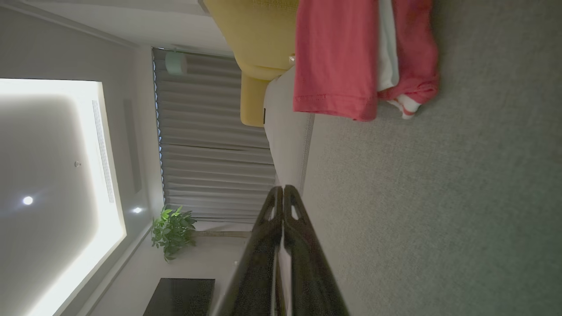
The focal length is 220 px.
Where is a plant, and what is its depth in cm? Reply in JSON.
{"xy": [172, 226], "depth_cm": 348.7}
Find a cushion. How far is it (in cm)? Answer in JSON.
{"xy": [287, 126], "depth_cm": 77.0}
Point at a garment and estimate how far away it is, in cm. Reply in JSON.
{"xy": [414, 90], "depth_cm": 13.8}
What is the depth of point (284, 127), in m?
0.84
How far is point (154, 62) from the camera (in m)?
3.34
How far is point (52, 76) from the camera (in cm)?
196.9
